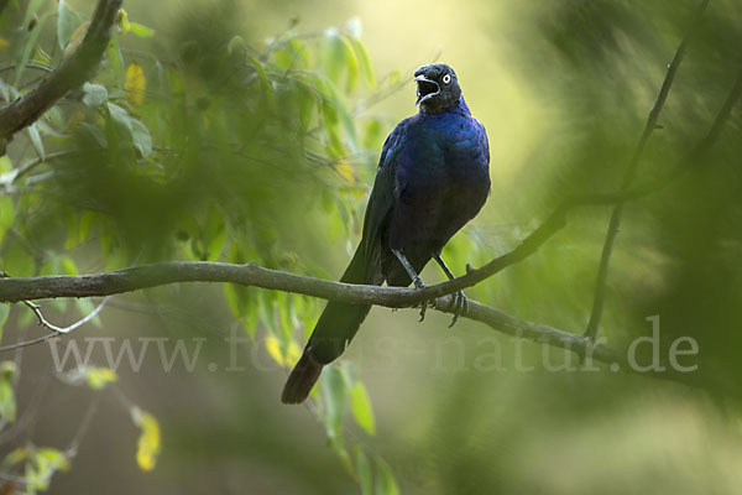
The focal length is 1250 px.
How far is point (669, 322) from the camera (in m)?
0.506
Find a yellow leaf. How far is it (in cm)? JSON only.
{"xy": [146, 439], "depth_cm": 120.8}
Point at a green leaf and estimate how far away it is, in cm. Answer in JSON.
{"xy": [333, 402], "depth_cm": 105.5}
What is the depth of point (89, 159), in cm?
52.1
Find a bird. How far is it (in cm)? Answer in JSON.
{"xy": [407, 212], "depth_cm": 105.3}
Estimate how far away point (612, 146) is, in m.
0.496
